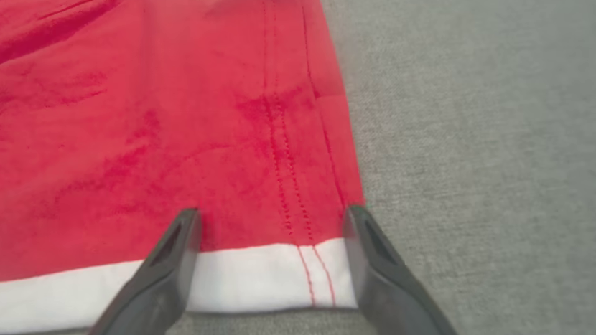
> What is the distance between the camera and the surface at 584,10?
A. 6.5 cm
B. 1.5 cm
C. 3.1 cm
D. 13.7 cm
D. 13.7 cm
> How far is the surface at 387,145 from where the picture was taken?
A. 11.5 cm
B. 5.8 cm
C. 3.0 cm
A. 11.5 cm
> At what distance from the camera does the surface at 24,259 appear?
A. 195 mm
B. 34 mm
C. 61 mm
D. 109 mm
D. 109 mm
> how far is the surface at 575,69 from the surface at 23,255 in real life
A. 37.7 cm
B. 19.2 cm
B. 19.2 cm
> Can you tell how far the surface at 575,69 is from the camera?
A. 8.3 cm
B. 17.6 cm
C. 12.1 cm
C. 12.1 cm
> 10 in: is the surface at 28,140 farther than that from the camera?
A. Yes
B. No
B. No
